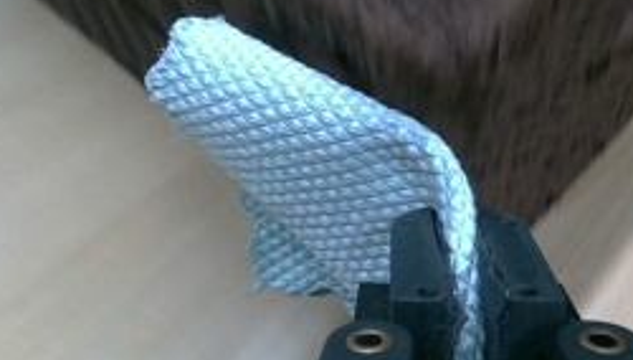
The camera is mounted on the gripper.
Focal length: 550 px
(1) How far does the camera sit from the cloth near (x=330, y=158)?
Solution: 4.6 in
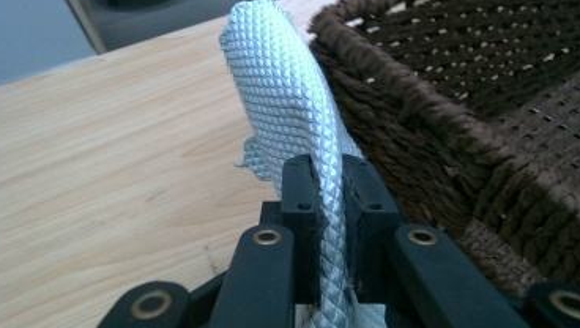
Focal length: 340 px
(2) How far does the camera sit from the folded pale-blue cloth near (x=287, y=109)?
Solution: 4.2 in
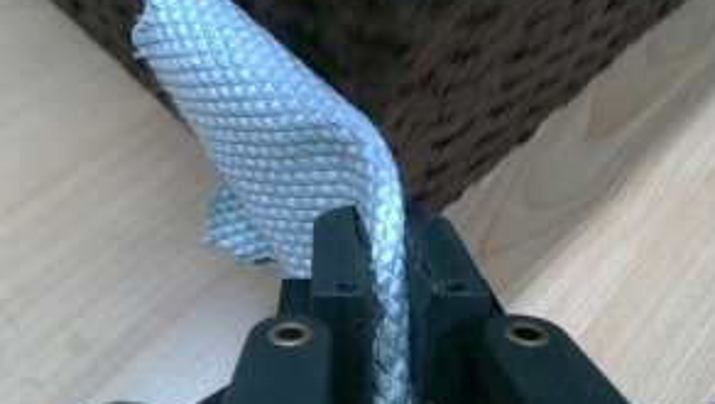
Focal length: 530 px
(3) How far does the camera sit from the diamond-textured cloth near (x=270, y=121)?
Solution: 4.2 in
